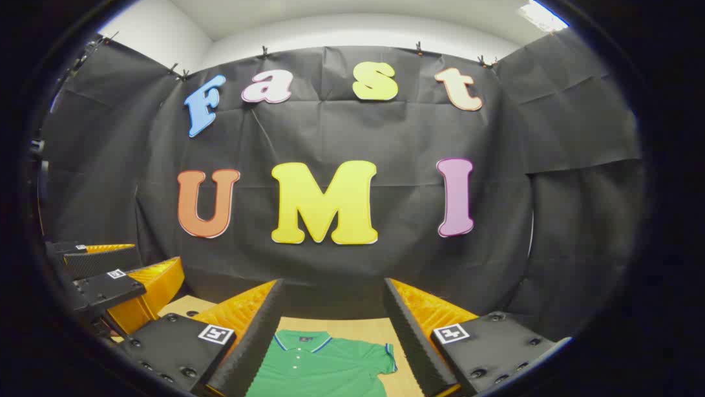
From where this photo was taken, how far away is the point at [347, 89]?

776 mm

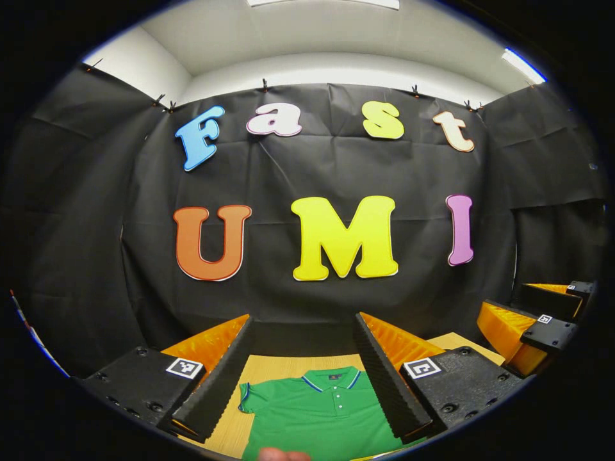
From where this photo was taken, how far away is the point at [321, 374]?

461 mm

